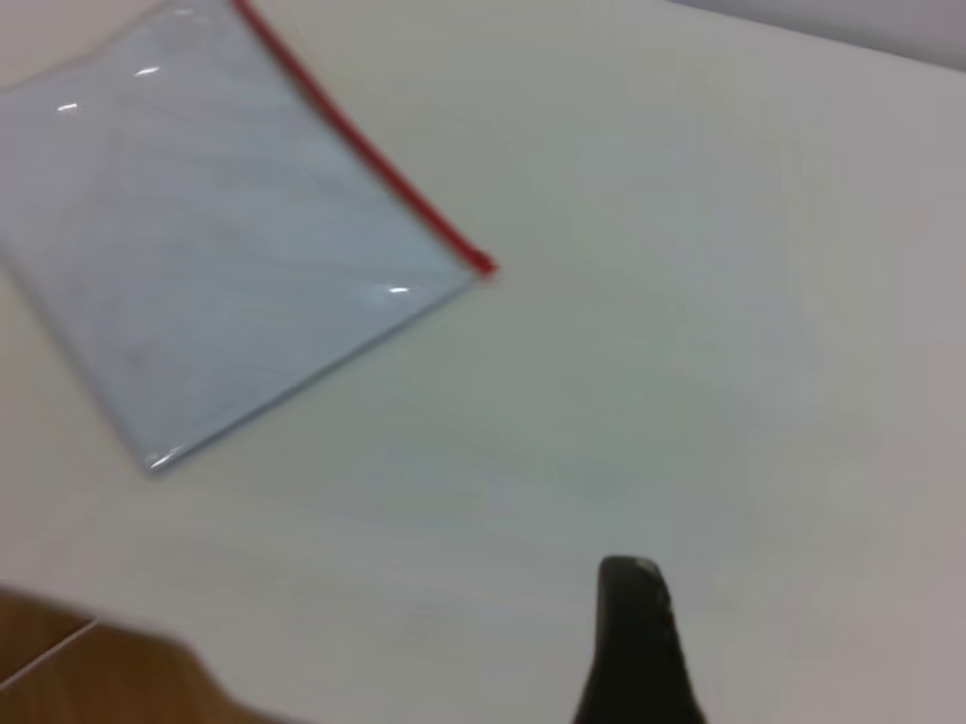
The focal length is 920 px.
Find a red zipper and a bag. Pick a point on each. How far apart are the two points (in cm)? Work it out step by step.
Red zipper: at (364, 150), depth ~ 63.7 cm
Bag: at (227, 258), depth ~ 58.1 cm
Gap across the image ~ 11.5 cm
Depth gap = 63.7 - 58.1 = 5.6 cm
Straight-line distance = sqrt(gap across the image**2 + depth gap**2) = sqrt(11.5**2 + 5.6**2) = 12.8 cm
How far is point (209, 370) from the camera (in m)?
0.538
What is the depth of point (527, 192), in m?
0.630
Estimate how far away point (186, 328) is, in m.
0.553
